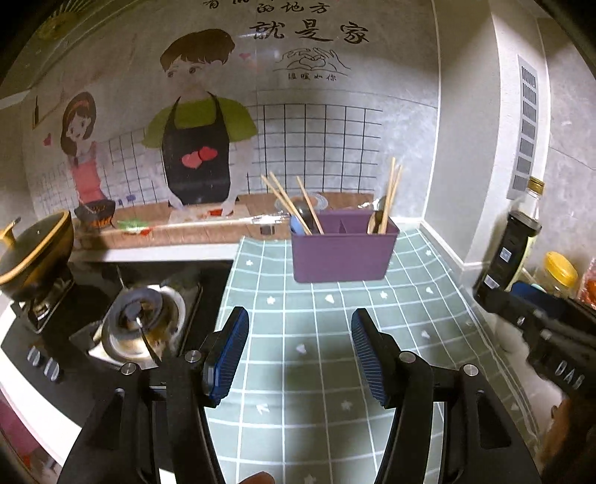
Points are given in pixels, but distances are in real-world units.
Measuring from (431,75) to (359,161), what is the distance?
0.941ft

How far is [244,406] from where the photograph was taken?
8.92 inches

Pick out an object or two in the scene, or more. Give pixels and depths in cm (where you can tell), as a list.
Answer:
- tiled mat (298,353): 29.9 cm
- purple utensil holder (343,247): 37.7 cm
- green checked countertop cover (317,335): 32.6 cm
- stove (137,324): 28.6 cm
- chopsticks (288,203)

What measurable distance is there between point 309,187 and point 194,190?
262mm

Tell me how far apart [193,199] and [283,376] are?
42.4cm

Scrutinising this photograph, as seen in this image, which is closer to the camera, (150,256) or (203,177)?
(203,177)

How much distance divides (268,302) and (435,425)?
0.324 meters

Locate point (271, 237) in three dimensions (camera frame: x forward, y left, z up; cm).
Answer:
(53.4, 6.4, 3.4)

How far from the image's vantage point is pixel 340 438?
193 millimetres

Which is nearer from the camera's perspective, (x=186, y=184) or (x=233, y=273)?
(x=233, y=273)

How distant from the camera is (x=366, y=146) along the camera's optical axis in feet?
1.429

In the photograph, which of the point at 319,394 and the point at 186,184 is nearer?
the point at 319,394

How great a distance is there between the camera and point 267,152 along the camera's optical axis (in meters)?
0.439

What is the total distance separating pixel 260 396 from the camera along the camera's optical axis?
24.1 cm

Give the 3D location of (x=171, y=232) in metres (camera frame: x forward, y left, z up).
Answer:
(0.516, 0.322, 0.048)

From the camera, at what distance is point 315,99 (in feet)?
1.245

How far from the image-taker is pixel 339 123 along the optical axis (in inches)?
16.04

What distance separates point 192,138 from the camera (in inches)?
16.03
